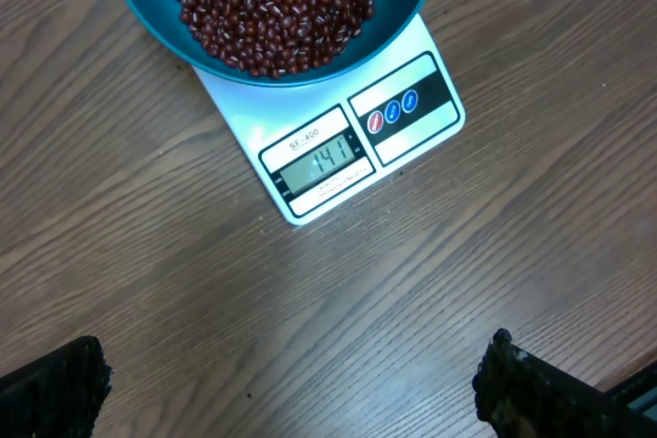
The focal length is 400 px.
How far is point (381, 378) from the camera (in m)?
0.324
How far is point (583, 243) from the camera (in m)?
0.323
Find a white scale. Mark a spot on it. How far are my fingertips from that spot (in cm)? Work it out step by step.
Where the fingertips would meet: pixel (296, 359), depth: about 9.5 cm
White scale: pixel (327, 134), depth: about 28.0 cm
Forward = object depth - fingertip depth = 28.0 - 9.5 = 18.5 cm
Right of the fingertips: about 2.0 cm
Down from the fingertips: about -9.4 cm
Total distance = sqrt(forward^2 + right^2 + down^2) = sqrt(18.5^2 + 2.0^2 + (-9.4)^2) = 20.8 cm
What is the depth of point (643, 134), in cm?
31.6
